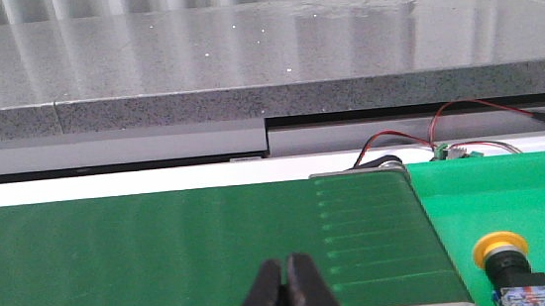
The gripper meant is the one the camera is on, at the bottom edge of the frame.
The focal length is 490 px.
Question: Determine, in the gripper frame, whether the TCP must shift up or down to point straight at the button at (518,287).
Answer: down

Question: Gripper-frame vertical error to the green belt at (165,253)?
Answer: down 0.097 m

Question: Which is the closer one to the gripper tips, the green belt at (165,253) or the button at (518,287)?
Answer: green belt

